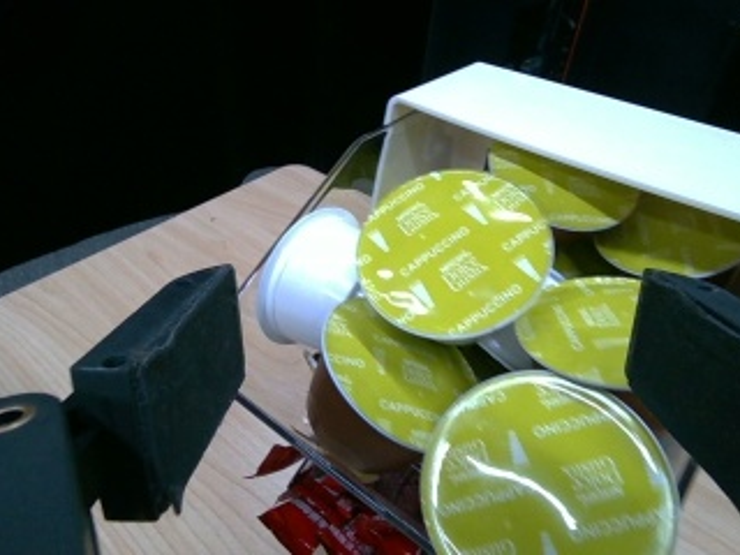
the spot at pixel column 579, row 197 vs the spot at pixel column 139, row 456 nearer: the spot at pixel column 139, row 456
the spot at pixel column 232, row 142 depth estimate: 1453 millimetres
the spot at pixel column 132, row 530 depth (from camera): 305 millimetres
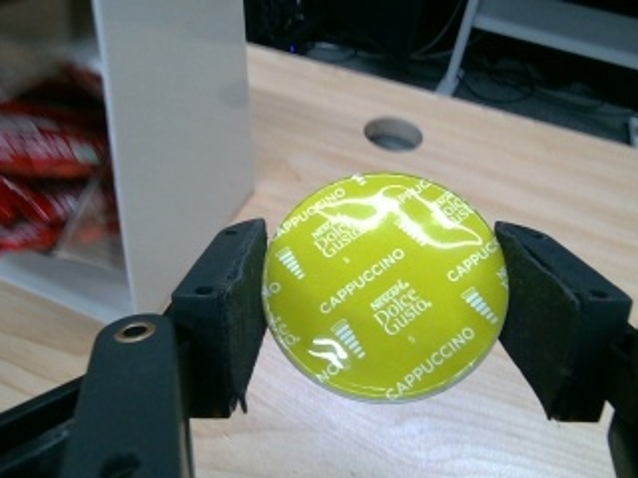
the spot at pixel column 437, row 351 vs the spot at pixel column 569, row 162 nearer: the spot at pixel column 437, row 351
the spot at pixel column 455, row 146 depth estimate: 351 millimetres
the spot at pixel column 491, row 451 depth (from camera): 195 millimetres
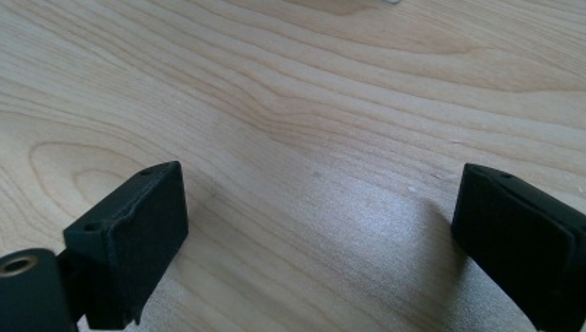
the spot at pixel column 456, row 250 vs the spot at pixel column 348, row 94 nearer: the spot at pixel column 456, row 250
the spot at pixel column 549, row 155 depth estimate: 113 millimetres
the spot at pixel column 12, row 189 depth (from camera): 106 millimetres
